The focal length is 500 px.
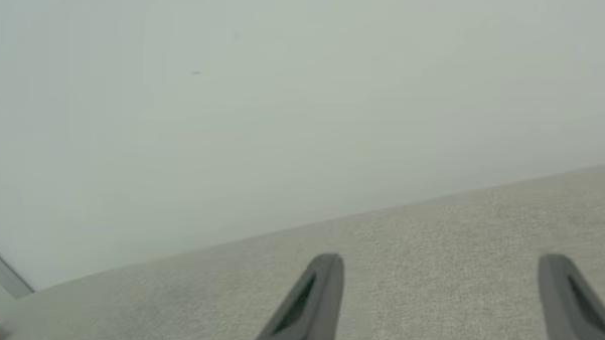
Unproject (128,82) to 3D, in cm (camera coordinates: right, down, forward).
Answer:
(-21.4, -10.7, 72.1)

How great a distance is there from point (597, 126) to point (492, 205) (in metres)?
0.232

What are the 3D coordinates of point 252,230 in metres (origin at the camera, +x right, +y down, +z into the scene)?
(-0.073, 0.091, 0.769)

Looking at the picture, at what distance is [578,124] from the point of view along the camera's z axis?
1.729ft

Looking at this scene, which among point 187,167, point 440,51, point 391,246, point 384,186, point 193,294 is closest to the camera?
point 391,246

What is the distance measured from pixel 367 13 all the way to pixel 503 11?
14.7 centimetres

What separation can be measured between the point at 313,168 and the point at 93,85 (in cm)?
30.4

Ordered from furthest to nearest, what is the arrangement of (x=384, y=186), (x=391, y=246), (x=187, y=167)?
(x=187, y=167), (x=384, y=186), (x=391, y=246)

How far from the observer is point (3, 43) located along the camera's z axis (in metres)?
0.761

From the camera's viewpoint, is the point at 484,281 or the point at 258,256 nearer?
the point at 484,281

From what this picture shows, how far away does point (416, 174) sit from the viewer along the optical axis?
2.067 feet

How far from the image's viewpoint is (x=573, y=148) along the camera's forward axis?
0.539 metres

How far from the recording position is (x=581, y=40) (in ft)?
1.609

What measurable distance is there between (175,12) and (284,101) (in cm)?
15.4

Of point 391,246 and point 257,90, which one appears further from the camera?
point 257,90

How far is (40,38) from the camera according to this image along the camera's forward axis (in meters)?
0.736

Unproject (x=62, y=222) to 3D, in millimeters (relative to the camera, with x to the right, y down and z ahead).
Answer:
(-376, 90, 898)

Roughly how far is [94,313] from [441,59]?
0.452 m

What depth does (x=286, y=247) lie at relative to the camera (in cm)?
49.1

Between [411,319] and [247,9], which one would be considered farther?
[247,9]

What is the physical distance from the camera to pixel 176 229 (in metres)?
0.819

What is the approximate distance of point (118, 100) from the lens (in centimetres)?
73.9

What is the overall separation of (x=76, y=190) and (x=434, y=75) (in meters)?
0.579
